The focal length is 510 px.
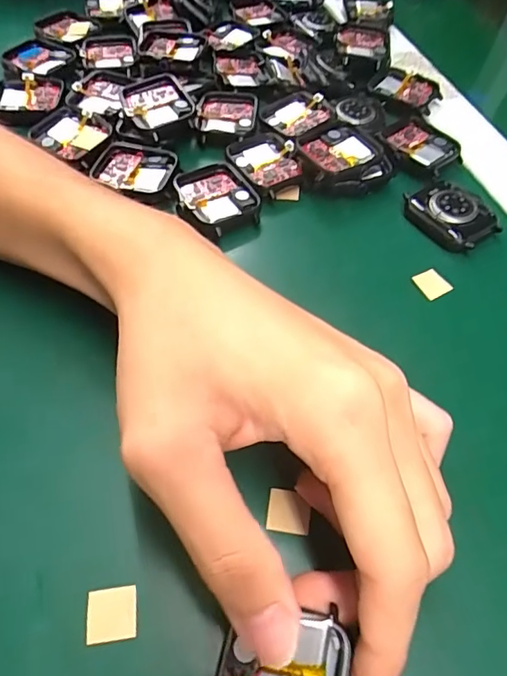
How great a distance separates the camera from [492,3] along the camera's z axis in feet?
3.35

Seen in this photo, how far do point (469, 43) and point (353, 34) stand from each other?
0.93 m

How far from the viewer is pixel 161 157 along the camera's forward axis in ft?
0.92

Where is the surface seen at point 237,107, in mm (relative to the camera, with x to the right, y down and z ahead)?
(-10, -143, 314)

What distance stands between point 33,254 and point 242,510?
13.4 cm

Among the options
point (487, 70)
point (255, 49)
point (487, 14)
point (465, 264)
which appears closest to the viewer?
point (465, 264)

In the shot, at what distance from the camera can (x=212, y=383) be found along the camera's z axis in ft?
0.48

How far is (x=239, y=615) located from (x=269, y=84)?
302mm

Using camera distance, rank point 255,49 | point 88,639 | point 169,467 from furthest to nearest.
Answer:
1. point 255,49
2. point 88,639
3. point 169,467

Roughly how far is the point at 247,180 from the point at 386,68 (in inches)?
5.85

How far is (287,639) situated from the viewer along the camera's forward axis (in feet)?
0.45

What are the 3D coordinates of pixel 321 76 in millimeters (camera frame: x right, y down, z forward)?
(44, -167, 324)

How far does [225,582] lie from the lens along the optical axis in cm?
13.4

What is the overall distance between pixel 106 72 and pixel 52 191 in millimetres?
177

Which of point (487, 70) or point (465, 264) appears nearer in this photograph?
point (465, 264)

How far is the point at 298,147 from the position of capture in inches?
10.96

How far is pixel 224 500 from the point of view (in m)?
0.14

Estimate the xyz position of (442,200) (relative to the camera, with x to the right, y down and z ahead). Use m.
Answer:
(0.101, -0.073, 0.270)

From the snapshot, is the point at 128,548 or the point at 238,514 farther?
the point at 128,548

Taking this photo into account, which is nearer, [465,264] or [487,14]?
[465,264]

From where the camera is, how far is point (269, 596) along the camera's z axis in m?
0.14

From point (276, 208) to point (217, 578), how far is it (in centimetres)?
19.9

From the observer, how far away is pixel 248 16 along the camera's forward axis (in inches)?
15.15
